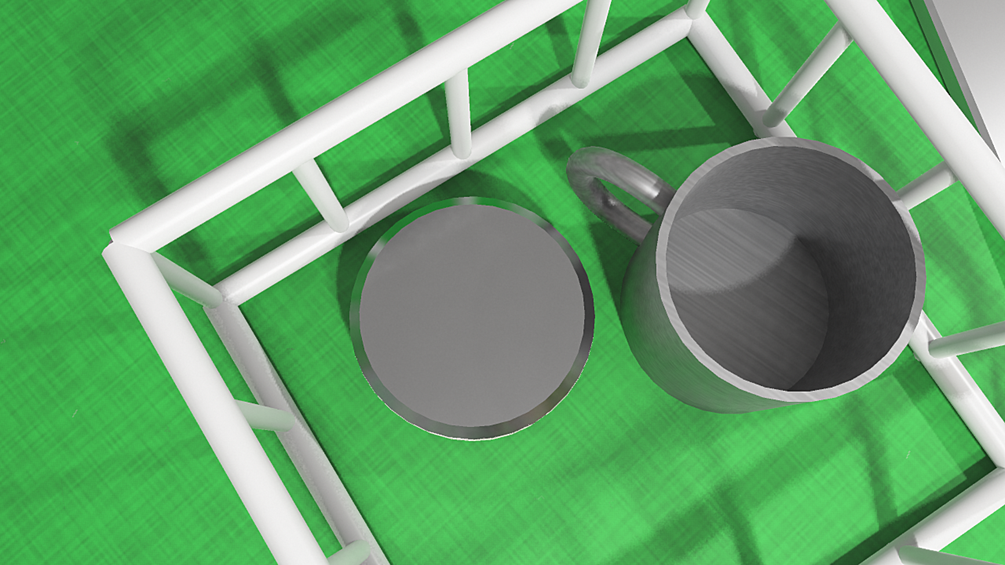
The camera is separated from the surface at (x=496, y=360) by 30.8cm.
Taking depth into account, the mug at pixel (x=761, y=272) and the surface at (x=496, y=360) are 11.2cm apart.
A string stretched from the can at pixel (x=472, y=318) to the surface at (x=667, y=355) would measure 6.7cm.
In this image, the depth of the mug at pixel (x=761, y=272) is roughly 34.7cm.
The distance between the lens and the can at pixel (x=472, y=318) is 31.1cm.
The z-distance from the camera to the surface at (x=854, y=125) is 36.3cm.
